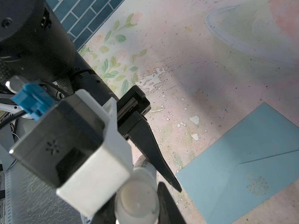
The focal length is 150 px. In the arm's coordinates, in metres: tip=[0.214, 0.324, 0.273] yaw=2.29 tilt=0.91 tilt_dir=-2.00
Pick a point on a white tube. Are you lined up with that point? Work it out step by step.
White tube: pixel (135, 205)
Spot straight below the gripper: (132, 190)
Gap right in the image ≈ 0.008 m
Gap up in the image ≈ -0.004 m
Image right, in the arm's axes = (cos(yaw), sin(yaw)) = (cos(2.29), sin(2.29)) = (-0.659, 0.752)
Image up, in the arm's axes = (-sin(yaw), cos(yaw)) = (-0.752, -0.659)
Move = gap right × image right + gap up × image up = 0.008 × (-0.659, 0.752) + (-0.004) × (-0.752, -0.659) = (-0.002, 0.009) m
Goal = tip + move = (0.214, 0.324) + (-0.002, 0.009) = (0.212, 0.333) m
Distance to move = √((-0.002)² + 0.009²) = 0.009 m
Lined up (within 0.02 m)? 0.009 < 0.02, so yes
